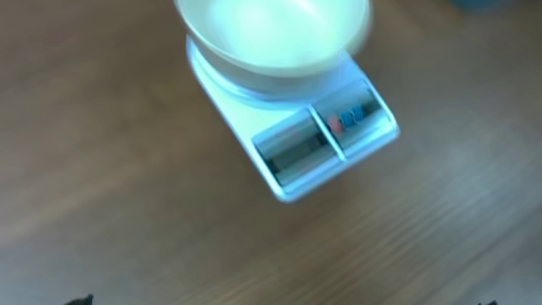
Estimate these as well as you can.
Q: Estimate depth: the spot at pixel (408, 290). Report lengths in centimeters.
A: 36.9 cm
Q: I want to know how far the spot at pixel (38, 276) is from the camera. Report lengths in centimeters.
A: 34.3 cm
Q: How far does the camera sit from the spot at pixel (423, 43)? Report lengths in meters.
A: 0.491 m
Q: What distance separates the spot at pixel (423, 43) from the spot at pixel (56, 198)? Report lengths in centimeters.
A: 42.8 cm
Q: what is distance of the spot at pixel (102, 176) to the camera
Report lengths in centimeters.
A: 38.3 cm
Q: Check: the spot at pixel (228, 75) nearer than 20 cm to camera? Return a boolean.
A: False
